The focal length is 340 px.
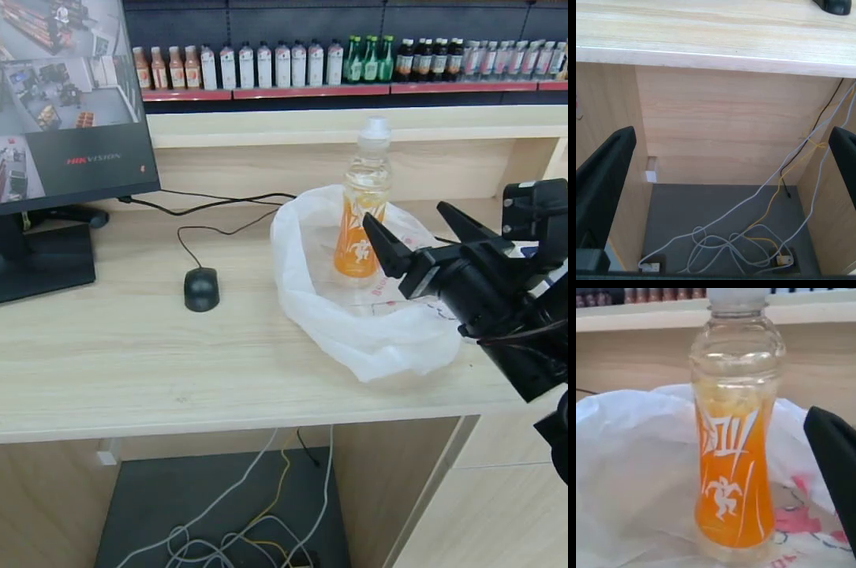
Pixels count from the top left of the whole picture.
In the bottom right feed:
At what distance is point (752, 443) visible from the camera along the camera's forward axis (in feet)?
0.79

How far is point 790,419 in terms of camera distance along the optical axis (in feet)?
1.13

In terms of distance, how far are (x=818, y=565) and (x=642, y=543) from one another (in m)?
0.15

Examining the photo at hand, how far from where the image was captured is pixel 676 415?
30.5 cm

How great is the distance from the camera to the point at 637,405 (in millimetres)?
281

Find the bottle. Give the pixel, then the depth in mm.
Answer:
(736, 444), 238 mm

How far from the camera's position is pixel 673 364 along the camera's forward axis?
1.740 ft

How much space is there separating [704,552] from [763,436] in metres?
0.12

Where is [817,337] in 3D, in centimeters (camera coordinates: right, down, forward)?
(12.9, -11.8, 48.4)

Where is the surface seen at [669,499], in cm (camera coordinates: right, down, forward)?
(-4.9, 7.5, 35.5)

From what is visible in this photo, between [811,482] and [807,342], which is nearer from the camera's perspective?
[811,482]

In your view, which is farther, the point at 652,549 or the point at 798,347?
the point at 798,347

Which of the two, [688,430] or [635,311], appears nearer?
[688,430]

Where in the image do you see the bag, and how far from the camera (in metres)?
(619, 506), 0.308 metres

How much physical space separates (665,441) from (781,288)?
1.59m

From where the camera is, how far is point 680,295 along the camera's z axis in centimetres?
177.0

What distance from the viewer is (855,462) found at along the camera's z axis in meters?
0.10

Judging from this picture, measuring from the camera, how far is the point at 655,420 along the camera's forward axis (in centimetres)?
29.6

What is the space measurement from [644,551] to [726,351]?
0.619 feet
